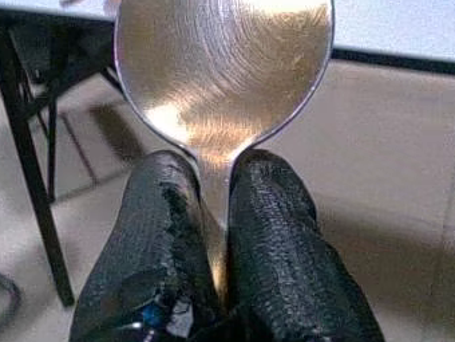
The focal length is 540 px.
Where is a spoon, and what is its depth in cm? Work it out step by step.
Pixel: (225, 8)
Opposite edges: (115, 32), (296, 111)
Apparent size = sqrt((296 - 115)^2 + (111 - 32)^2) = 197 px
True size: about 4.3 cm
Depth = focal length * true size / apparent size = 540 * 4.3 / 197 = 11.8 cm
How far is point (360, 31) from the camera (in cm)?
47.9
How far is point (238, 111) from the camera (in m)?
0.11
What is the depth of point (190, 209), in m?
0.08
